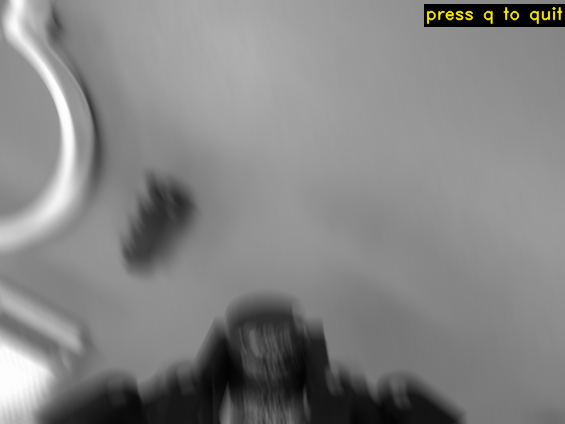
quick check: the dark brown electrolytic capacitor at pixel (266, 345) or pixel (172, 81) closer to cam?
the dark brown electrolytic capacitor at pixel (266, 345)
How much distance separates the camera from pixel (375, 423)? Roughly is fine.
104 mm
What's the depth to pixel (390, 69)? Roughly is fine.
246 mm
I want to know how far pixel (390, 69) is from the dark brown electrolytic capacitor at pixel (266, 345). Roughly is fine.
198 mm
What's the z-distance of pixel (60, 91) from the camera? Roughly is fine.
254 mm
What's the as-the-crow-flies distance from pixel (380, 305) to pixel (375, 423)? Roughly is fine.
182 mm
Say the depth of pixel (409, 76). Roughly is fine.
246 mm
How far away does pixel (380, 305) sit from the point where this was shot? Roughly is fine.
280 mm
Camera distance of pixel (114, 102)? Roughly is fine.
276 mm
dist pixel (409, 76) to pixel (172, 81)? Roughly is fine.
161 mm
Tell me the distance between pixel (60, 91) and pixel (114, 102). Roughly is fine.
34 mm
